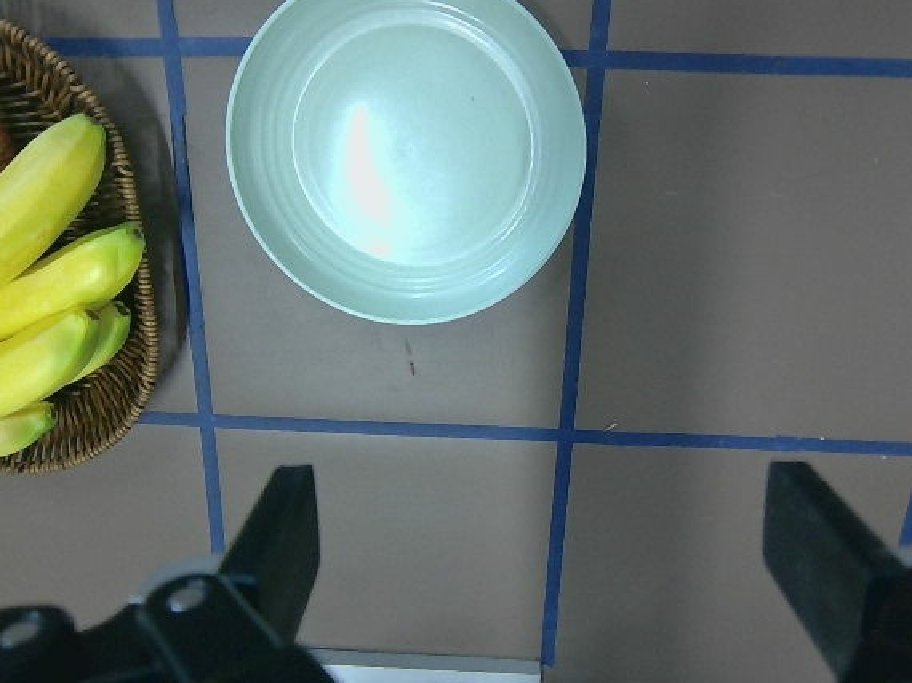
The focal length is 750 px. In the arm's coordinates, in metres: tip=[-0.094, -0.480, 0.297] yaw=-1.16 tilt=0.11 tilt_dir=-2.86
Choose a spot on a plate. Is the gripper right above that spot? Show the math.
Plate: at (405, 139)
Going straight down, the gripper lands at: (523, 212)
Gap right in the image ≈ -0.067 m
Gap up in the image ≈ 0.041 m
Image right, in the arm's axes = (cos(yaw), sin(yaw)) = (cos(-1.16), sin(-1.16)) = (0.399, -0.917)
Image up, in the arm's axes = (-sin(yaw), cos(yaw)) = (0.917, 0.399)
Move = gap right * image right + gap up * image up = -0.067 * (0.399, -0.917) + 0.041 * (0.917, 0.399) = (0.011, 0.078) m
Target = tip + move = (-0.094, -0.480) + (0.011, 0.078) = (-0.083, -0.402) m
Distance to move = sqrt(0.011^2 + 0.078^2) = 0.079 m
Lined up (within 0.02 m)? 0.079 >= 0.02, so no
